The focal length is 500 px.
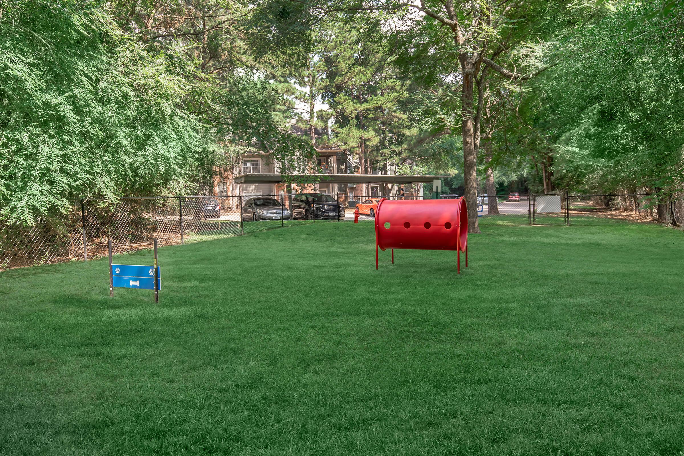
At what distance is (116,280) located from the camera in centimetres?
744

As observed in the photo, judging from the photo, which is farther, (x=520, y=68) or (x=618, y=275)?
(x=520, y=68)

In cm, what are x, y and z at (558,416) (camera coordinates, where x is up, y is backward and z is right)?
(-134, -354, 154)

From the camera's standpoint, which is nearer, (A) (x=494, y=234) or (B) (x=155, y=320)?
(B) (x=155, y=320)

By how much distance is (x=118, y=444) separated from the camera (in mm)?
3242

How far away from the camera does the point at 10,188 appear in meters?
9.68

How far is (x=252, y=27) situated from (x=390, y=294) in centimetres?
1364

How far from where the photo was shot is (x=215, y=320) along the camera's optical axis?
6453 mm

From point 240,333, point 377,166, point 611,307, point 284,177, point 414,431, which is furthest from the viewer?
point 377,166

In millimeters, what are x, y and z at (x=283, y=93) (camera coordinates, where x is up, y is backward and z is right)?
(11070, -40875, -4838)

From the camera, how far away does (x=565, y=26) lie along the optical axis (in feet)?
61.9

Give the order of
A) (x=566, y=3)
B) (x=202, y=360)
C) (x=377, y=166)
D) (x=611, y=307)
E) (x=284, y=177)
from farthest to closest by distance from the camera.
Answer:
(x=377, y=166), (x=284, y=177), (x=566, y=3), (x=611, y=307), (x=202, y=360)

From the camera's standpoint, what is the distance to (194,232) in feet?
67.1

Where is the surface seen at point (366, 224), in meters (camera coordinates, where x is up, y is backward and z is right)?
(0.20, -26.06, 1.28)

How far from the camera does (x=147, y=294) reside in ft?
26.9

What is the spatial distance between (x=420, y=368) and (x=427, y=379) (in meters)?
0.26

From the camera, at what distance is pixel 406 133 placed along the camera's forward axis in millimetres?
45281

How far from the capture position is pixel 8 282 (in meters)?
9.64

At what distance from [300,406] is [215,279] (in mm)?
6203

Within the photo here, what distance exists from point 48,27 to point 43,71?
1.02 m

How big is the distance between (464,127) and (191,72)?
1028 cm

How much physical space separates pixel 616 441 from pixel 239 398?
8.76ft

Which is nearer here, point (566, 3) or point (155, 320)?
point (155, 320)
